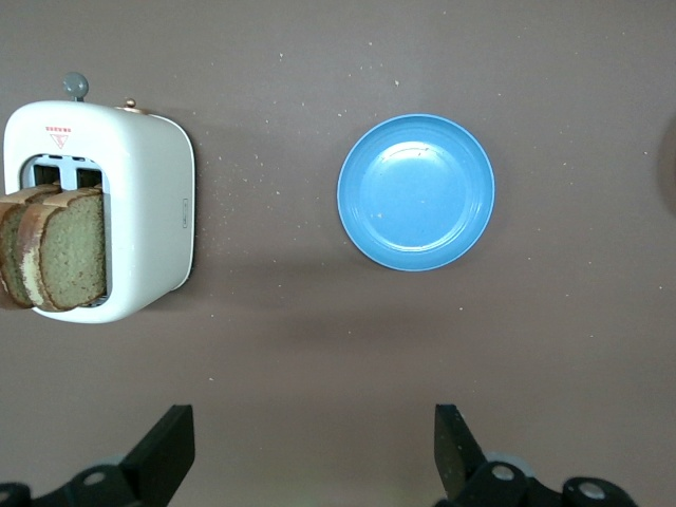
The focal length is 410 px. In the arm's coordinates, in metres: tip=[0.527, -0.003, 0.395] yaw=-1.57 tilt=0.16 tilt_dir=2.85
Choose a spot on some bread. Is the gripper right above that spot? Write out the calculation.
Bread: pixel (61, 238)
Where the gripper would land: (346, 235)
Gap right in the picture ≈ -0.241 m
Gap up in the picture ≈ 0.037 m
Picture right, in the arm's axes = (cos(yaw), sin(yaw)) = (cos(-1.57), sin(-1.57)) = (0.001, -1.000)
Picture up, in the arm's axes = (-sin(yaw), cos(yaw)) = (1.000, 0.001)
Move = gap right · picture right + gap up · picture up = -0.241 · (0.001, -1.000) + 0.037 · (1.000, 0.001) = (0.037, 0.241) m
New position = tip + move = (0.527, -0.003) + (0.037, 0.241) = (0.564, 0.238) m
Length of the move = √(0.037² + 0.241²) = 0.244 m
Lined up (within 0.02 m)? 0.244 ≥ 0.02, so no
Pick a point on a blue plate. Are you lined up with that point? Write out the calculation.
Blue plate: pixel (416, 184)
Where the gripper would land: (346, 235)
Gap right in the picture ≈ 0.091 m
Gap up in the picture ≈ 0.062 m
Picture right, in the arm's axes = (cos(yaw), sin(yaw)) = (cos(-1.57), sin(-1.57)) = (0.001, -1.000)
Picture up, in the arm's axes = (-sin(yaw), cos(yaw)) = (1.000, 0.001)
Move = gap right · picture right + gap up · picture up = 0.091 · (0.001, -1.000) + 0.062 · (1.000, 0.001) = (0.062, -0.091) m
New position = tip + move = (0.527, -0.003) + (0.062, -0.091) = (0.589, -0.094) m
Length of the move = √(0.062² + (-0.091)²) = 0.110 m
Lined up (within 0.02 m)? 0.110 ≥ 0.02, so no
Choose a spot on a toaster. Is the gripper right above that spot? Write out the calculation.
Toaster: pixel (78, 143)
Where the gripper would land: (346, 235)
Gap right in the picture ≈ -0.246 m
Gap up in the picture ≈ 0.119 m
Picture right, in the arm's axes = (cos(yaw), sin(yaw)) = (cos(-1.57), sin(-1.57)) = (0.001, -1.000)
Picture up, in the arm's axes = (-sin(yaw), cos(yaw)) = (1.000, 0.001)
Move = gap right · picture right + gap up · picture up = -0.246 · (0.001, -1.000) + 0.119 · (1.000, 0.001) = (0.119, 0.246) m
New position = tip + move = (0.527, -0.003) + (0.119, 0.246) = (0.646, 0.243) m
Length of the move = √(0.119² + 0.246²) = 0.273 m
Lined up (within 0.02 m)? 0.273 ≥ 0.02, so no
